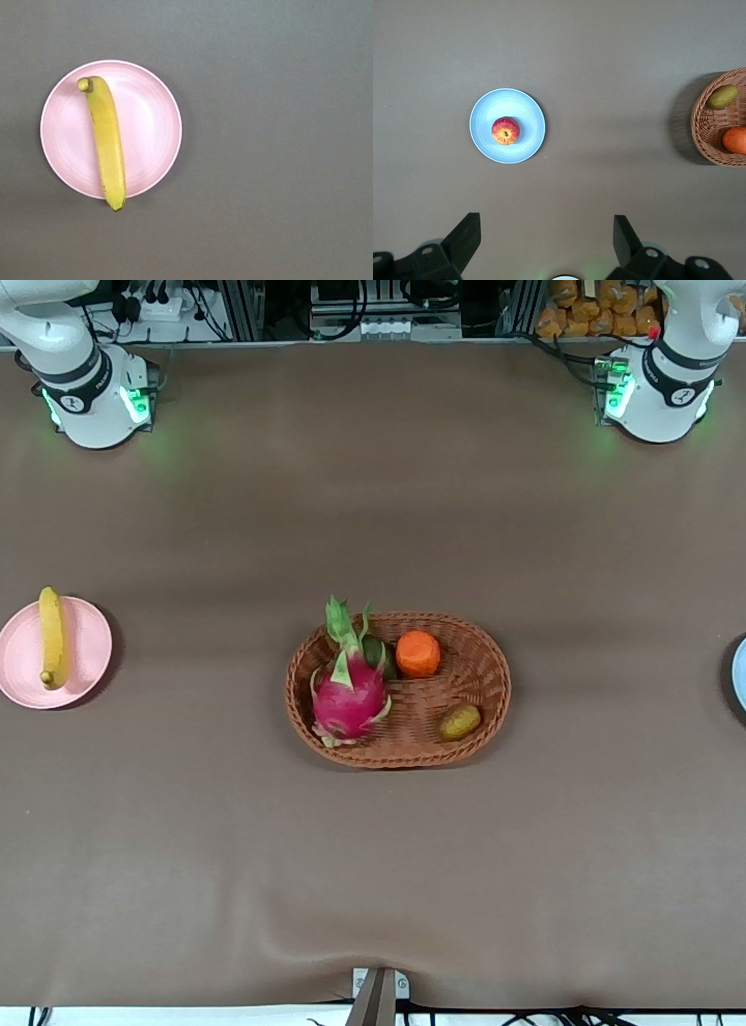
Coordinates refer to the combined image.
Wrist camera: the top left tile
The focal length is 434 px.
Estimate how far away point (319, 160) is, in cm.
63.4
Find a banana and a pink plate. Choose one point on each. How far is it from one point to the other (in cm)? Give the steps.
Banana: pixel (105, 144), depth ≈ 58.2 cm
Pink plate: pixel (151, 127), depth ≈ 61.3 cm
Offset across the image ≈ 6.8 cm
Depth offset = 61.3 − 58.2 = 3.1 cm
Straight-line distance = √(offset across the image² + depth offset²) = √(6.8² + 3.1²) = 7.5 cm
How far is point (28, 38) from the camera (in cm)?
58.8
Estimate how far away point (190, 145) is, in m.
0.628
